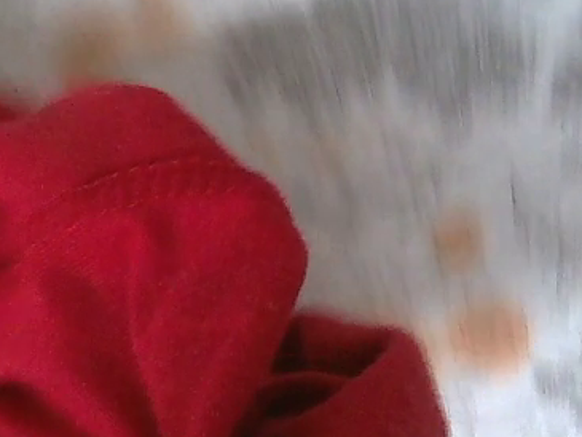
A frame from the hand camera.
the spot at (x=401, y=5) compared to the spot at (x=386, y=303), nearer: The spot at (x=386, y=303).
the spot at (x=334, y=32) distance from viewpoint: 294 millimeters.
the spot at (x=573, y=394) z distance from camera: 230 millimeters.
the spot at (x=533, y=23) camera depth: 274 millimeters.
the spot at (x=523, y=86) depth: 267 millimeters.
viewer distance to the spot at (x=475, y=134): 265 millimeters.
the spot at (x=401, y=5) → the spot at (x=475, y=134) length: 72 millimeters.
